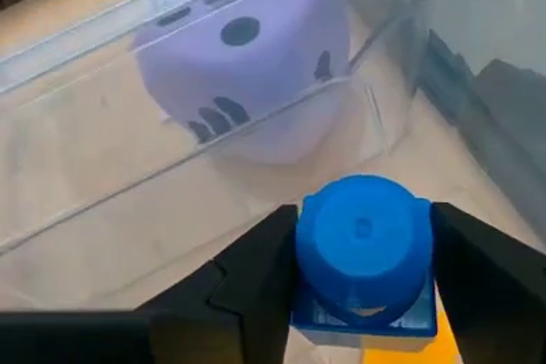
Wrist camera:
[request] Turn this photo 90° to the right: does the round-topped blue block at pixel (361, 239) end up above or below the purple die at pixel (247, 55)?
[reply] Below
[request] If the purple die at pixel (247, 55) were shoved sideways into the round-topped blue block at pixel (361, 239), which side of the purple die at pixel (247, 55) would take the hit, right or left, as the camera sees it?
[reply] Right
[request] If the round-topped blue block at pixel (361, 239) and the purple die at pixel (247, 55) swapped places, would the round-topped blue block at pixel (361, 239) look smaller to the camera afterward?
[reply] Yes
